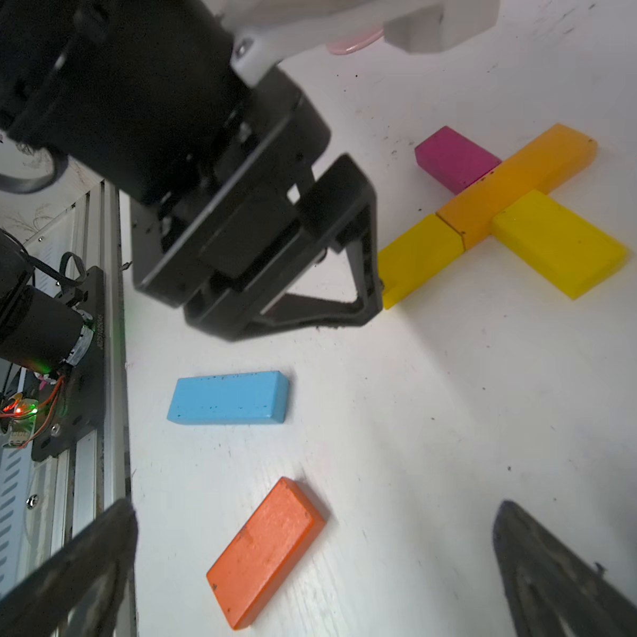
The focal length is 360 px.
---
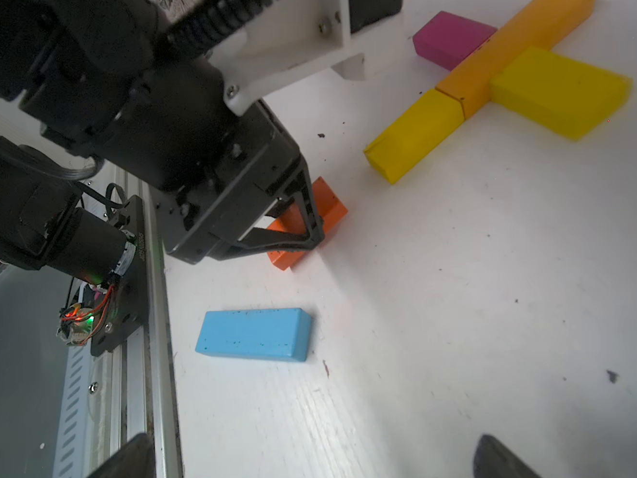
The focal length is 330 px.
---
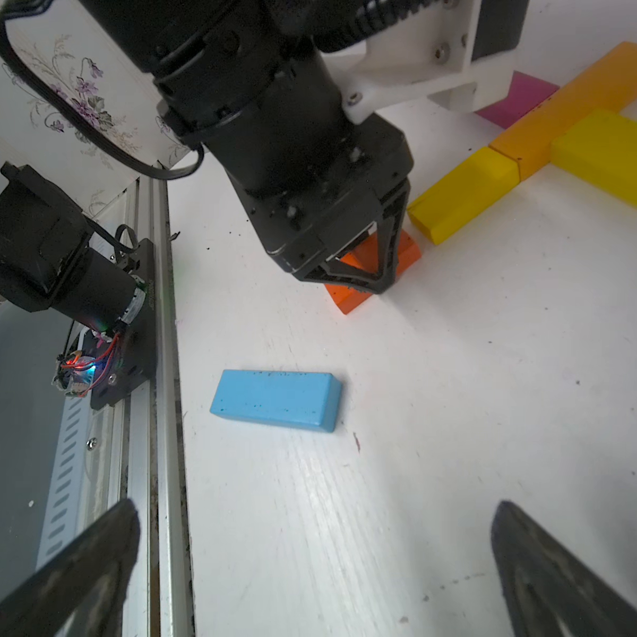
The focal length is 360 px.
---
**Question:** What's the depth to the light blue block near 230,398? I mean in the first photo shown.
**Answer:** 23.3 cm, roughly.

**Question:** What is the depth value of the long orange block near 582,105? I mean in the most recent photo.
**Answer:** Approximately 20.3 cm.

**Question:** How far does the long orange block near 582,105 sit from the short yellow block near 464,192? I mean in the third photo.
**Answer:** Estimated: 7.5 cm.

